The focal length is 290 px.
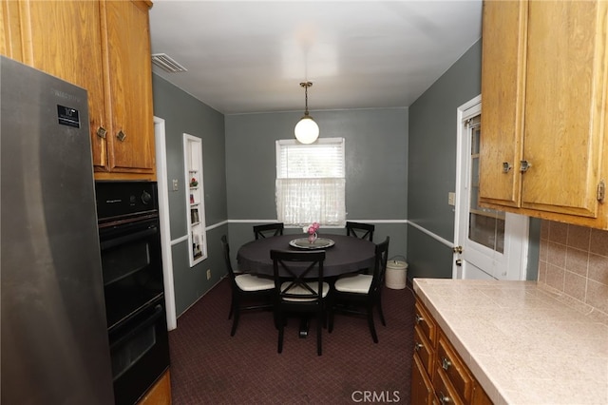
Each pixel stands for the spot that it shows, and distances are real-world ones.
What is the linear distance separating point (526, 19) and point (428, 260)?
2.64 m

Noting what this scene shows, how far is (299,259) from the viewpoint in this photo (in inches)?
90.0

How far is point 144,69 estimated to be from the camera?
165 cm

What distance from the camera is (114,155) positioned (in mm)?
1407

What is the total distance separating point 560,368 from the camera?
0.88 meters

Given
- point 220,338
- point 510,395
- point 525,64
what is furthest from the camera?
point 220,338

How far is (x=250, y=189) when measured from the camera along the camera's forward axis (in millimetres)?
4512

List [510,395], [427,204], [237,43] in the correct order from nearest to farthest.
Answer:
[510,395] < [237,43] < [427,204]

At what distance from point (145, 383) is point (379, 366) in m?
1.65

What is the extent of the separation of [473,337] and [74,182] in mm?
1492

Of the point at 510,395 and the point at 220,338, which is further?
the point at 220,338

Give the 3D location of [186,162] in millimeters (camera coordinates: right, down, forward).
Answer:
(-1318, -454, 3268)

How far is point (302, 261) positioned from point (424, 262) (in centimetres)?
181

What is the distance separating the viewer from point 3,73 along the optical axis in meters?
0.77

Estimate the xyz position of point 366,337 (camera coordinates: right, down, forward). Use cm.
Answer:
(58, 125, 269)

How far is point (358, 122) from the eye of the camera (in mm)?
4258

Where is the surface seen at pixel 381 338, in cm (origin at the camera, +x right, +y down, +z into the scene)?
(71, 125, 266)

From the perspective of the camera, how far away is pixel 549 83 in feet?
3.39

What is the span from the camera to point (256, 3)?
5.55ft

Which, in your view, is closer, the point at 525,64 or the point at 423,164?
the point at 525,64

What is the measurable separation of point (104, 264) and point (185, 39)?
1.67m

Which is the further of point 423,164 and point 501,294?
point 423,164

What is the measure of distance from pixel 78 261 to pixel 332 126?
375cm
